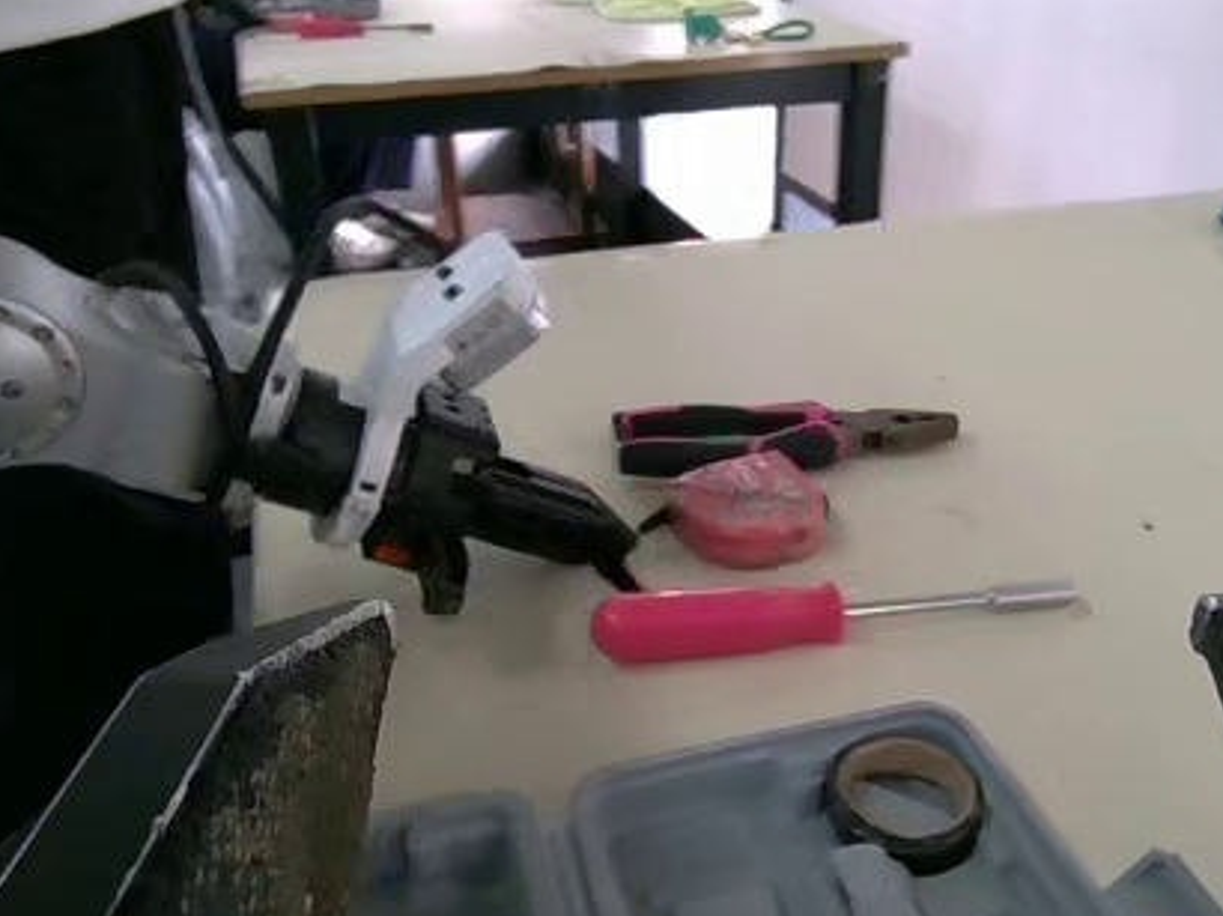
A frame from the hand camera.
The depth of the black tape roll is 302 millimeters.
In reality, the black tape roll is 43 millimeters wide.
